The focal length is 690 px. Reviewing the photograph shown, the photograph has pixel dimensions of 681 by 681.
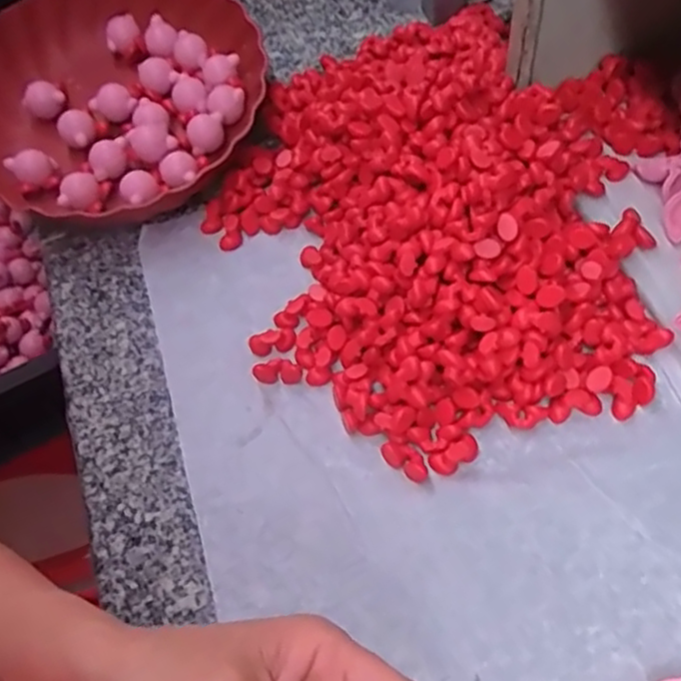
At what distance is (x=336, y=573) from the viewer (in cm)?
38.4

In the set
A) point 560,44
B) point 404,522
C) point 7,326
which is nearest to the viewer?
point 404,522

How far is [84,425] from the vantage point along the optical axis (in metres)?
0.451

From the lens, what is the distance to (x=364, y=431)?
425mm

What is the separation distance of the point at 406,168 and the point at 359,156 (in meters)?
0.043

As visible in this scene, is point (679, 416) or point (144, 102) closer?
point (679, 416)

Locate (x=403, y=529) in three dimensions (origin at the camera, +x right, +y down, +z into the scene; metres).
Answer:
(0.037, 0.109, 0.392)

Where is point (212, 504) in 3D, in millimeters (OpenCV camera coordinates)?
(-78, 100, 414)

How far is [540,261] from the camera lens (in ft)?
1.404

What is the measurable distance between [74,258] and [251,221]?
0.455 feet

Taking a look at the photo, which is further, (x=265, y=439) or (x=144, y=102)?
(x=144, y=102)

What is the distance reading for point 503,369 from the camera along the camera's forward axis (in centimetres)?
41.2

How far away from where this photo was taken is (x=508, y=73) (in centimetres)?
51.1

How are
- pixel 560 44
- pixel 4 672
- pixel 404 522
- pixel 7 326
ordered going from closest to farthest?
pixel 4 672 → pixel 404 522 → pixel 560 44 → pixel 7 326

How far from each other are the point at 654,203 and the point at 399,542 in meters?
0.293

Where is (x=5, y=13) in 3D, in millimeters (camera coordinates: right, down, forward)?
(-278, -271, 582)

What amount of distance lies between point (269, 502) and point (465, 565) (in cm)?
12.0

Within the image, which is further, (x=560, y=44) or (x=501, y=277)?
(x=560, y=44)

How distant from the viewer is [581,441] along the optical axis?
41.2 cm

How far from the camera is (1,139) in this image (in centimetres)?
54.2

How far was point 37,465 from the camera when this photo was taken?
809 millimetres

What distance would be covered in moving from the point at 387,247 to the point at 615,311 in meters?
0.150

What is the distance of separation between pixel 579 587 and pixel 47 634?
0.879 feet
